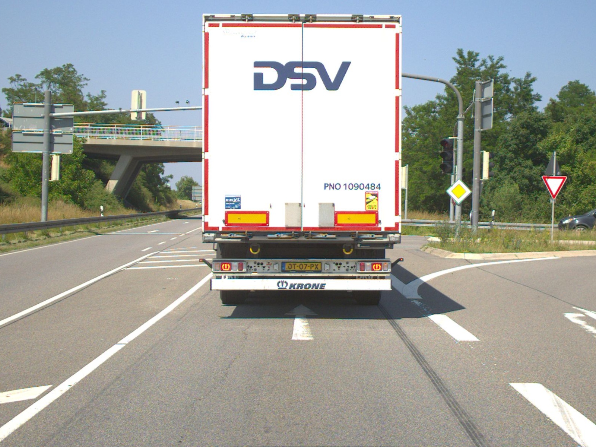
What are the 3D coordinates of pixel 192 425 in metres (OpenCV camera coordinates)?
(-0.70, 1.34, 8.50)

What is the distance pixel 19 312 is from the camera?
1690cm

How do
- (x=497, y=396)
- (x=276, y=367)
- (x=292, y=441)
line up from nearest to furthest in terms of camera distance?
(x=292, y=441) → (x=497, y=396) → (x=276, y=367)

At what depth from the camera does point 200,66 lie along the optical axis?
53.0ft

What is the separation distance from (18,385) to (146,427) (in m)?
2.11

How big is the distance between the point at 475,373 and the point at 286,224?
553 cm

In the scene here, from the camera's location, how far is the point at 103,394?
9834 millimetres

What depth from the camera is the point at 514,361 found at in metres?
12.1

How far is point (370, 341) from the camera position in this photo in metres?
13.7

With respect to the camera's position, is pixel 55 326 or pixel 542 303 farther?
pixel 542 303

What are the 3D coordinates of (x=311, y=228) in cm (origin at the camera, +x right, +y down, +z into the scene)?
(18, 7, 1624)

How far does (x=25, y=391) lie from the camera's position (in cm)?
994

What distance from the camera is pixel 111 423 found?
27.9ft

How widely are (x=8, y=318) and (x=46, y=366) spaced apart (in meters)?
4.76

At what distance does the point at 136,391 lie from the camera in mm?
9980

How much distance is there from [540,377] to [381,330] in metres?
4.34

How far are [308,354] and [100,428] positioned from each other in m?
4.38

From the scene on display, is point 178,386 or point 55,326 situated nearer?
point 178,386

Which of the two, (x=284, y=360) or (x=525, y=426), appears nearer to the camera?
(x=525, y=426)

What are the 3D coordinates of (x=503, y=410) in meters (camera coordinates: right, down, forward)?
(1.49, 1.34, 9.23)

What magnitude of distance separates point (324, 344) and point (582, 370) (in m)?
2.99

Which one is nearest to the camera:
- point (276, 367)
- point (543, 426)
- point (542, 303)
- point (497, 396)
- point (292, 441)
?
point (292, 441)

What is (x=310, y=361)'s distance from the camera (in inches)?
472
